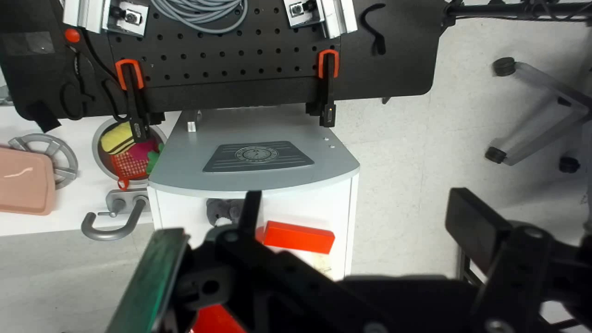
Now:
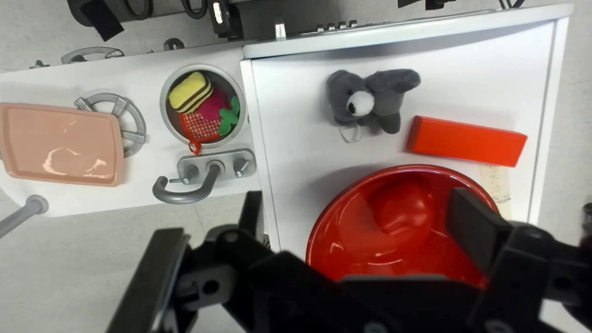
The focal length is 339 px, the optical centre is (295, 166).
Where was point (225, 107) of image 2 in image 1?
[152, 150]
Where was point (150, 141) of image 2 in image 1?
[81, 176]
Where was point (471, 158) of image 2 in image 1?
[302, 248]
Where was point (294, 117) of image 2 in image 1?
[186, 219]
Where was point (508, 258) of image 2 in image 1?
on the gripper
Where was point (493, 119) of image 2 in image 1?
[318, 223]
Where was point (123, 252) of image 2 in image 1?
[49, 255]
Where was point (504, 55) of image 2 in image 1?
[321, 189]
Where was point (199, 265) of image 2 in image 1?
on the gripper
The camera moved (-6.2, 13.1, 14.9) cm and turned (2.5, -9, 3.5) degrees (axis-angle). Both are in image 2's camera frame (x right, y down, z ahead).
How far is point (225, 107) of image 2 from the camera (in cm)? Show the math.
Match in image 1: (152, 150)
Lens distortion: small
Without the rotation = (152, 150) rotated by (-2.5, 9, -3.5) degrees = (211, 172)
Parallax in y = 172 - 107 = 65 px
Pixels from centre = 172 - 166 = 6 px
Depth = (focal length × move down - pixels from centre × move ahead) / parallax = (339 × 13.1 - 6 × 14.9) / 65 = (4440.9 - 89.4) / 65 = 4351.5 / 65 = 66.9 cm
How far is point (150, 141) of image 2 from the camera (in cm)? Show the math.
Match in image 1: (81, 176)
Lens distortion: small
Without the rotation = (81, 176) rotated by (-2.5, 9, -3.5) degrees = (150, 200)
Parallax in y = 200 - 141 = 59 px
Pixels from centre = 200 - 166 = 34 px
Depth = (focal length × move down - pixels from centre × move ahead) / parallax = (339 × 13.1 - 34 × 14.9) / 59 = (4440.9 - 506.6) / 59 = 3934.3 / 59 = 66.7 cm
